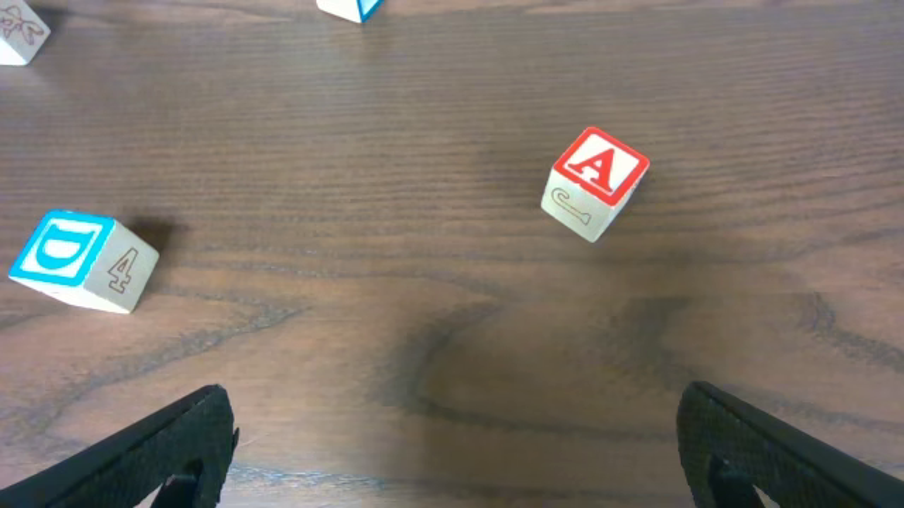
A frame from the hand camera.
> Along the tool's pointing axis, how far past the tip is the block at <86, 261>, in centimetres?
Estimated 7.9 centimetres.
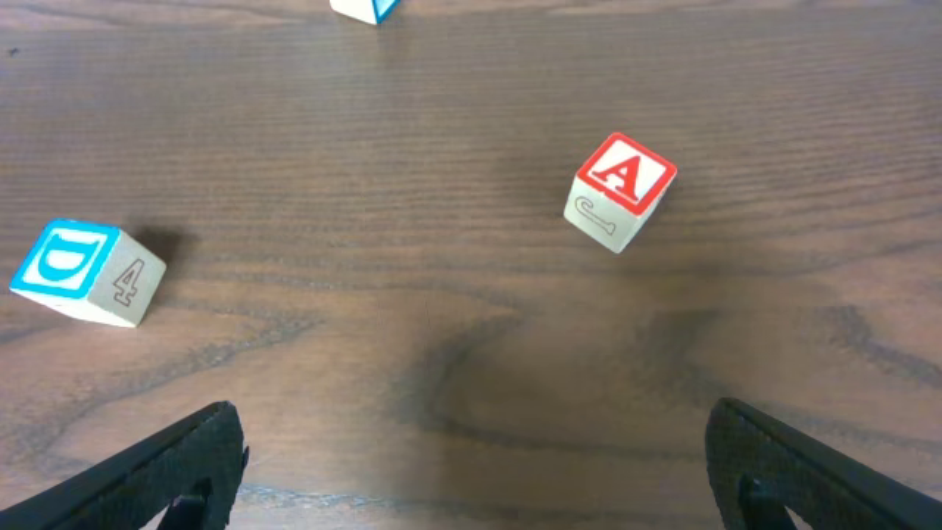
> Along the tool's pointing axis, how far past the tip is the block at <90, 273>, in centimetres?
Estimated 7.9 centimetres.
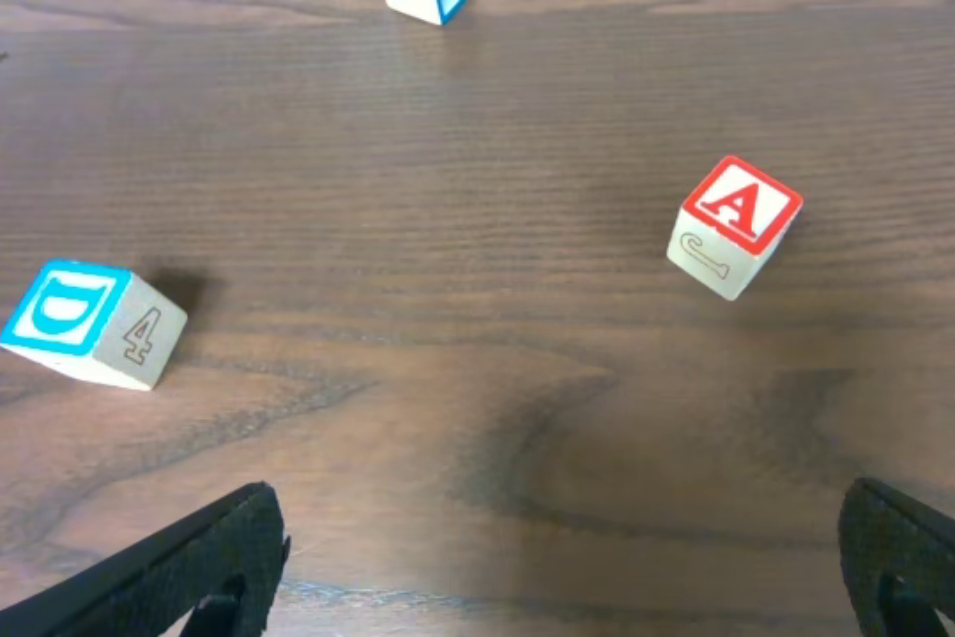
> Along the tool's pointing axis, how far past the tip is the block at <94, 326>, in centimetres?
Estimated 7.8 centimetres.
